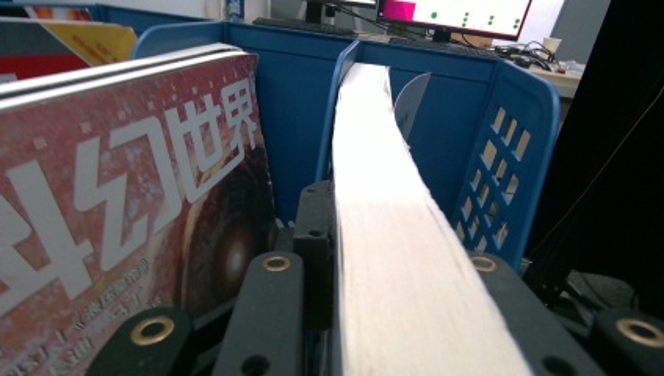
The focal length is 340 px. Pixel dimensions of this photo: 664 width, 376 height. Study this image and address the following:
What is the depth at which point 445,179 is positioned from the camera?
226mm

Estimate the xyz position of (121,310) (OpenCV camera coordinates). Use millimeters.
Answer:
(-70, 41, 113)

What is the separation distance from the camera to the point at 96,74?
111mm

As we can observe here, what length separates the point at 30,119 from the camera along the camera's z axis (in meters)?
0.082

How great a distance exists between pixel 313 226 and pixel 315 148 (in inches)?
5.71

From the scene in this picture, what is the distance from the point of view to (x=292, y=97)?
0.706 ft

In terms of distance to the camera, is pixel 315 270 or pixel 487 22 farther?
pixel 487 22

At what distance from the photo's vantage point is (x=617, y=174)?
94.5cm

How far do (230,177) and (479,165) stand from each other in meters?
0.139

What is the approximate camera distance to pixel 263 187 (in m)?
0.223

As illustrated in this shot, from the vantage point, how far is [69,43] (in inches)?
7.26

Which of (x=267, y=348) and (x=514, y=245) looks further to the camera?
(x=514, y=245)

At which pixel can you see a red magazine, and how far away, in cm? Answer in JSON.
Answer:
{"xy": [133, 180], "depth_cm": 11.3}

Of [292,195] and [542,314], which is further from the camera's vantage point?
[292,195]

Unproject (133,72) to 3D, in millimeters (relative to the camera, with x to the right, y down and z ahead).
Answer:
(-71, -42, 122)

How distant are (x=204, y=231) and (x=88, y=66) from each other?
12.9 cm

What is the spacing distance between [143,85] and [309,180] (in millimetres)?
139

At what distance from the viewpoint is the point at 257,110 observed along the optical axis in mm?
212
